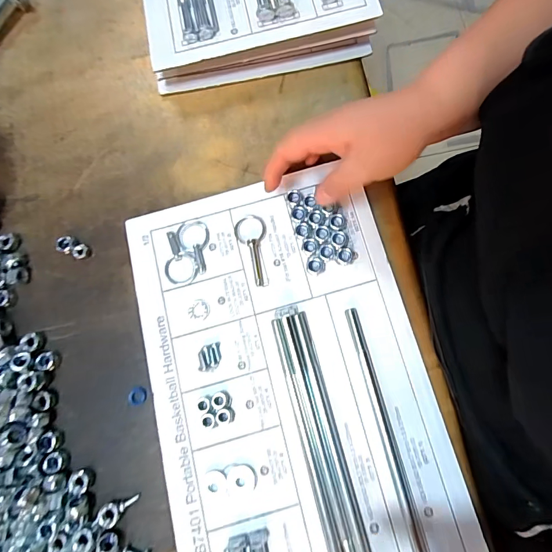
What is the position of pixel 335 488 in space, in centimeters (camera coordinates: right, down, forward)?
(4.9, 16.6, 31.8)

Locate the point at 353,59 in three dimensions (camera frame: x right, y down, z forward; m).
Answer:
(0.082, -0.228, 0.388)

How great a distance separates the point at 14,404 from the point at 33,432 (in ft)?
0.09

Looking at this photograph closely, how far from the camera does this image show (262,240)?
0.36 m

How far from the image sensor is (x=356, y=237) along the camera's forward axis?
1.151ft

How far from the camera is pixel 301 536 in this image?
1.048 ft

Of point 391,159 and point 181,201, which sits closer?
point 391,159

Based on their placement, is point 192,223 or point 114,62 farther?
point 114,62

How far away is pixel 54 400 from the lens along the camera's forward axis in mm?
370

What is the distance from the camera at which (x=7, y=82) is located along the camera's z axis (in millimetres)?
439

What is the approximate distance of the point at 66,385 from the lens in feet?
1.22

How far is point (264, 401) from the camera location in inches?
13.37

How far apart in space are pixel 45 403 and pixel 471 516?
14.01 inches

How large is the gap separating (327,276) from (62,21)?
42.0 cm

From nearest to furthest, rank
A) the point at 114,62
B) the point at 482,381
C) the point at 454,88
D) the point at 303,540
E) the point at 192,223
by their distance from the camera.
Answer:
1. the point at 454,88
2. the point at 482,381
3. the point at 303,540
4. the point at 192,223
5. the point at 114,62

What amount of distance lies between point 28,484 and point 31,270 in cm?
18.0

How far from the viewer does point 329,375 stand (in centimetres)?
33.8

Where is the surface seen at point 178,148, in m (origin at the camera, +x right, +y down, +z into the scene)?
(-0.096, -0.130, 0.398)

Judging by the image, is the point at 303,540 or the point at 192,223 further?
the point at 192,223

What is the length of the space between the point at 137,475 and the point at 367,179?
30.3cm

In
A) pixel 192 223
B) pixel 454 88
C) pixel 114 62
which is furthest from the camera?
pixel 114 62

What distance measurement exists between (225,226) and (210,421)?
169 mm

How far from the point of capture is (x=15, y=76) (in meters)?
0.44
